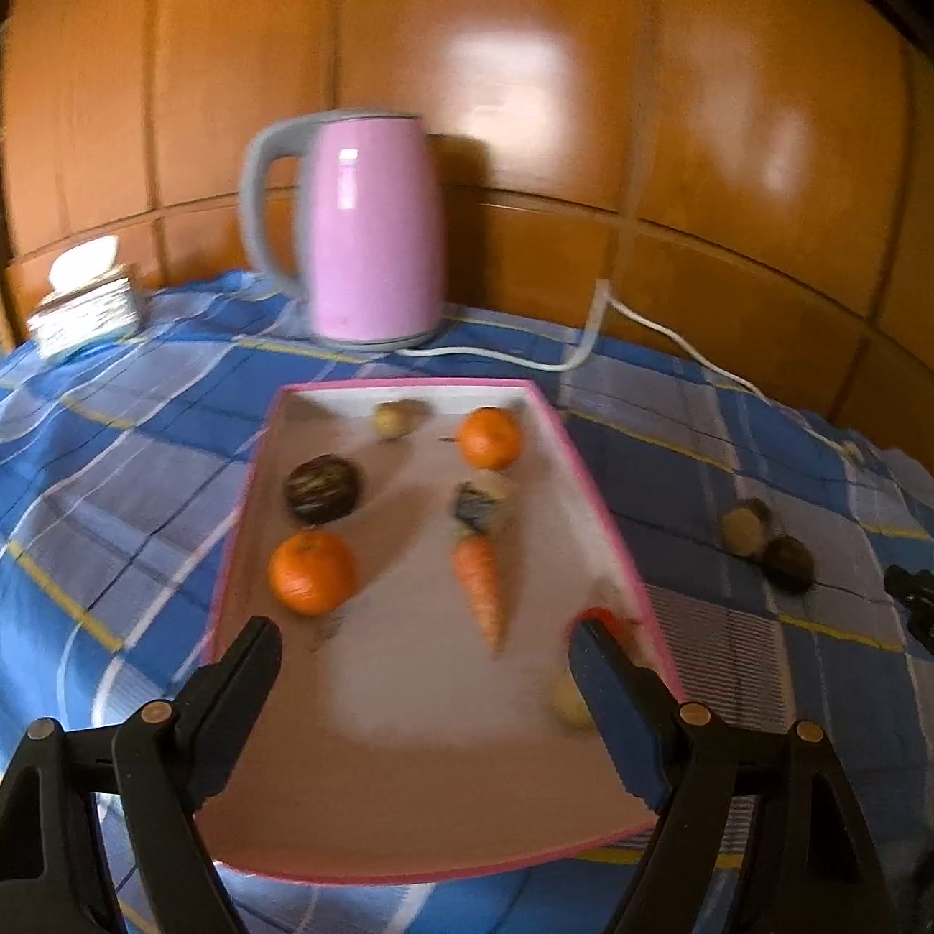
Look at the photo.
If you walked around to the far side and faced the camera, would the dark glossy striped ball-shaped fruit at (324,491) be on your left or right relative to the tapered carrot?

right

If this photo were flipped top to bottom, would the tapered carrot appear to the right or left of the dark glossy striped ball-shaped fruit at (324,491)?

right

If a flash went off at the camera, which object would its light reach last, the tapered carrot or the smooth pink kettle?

the smooth pink kettle

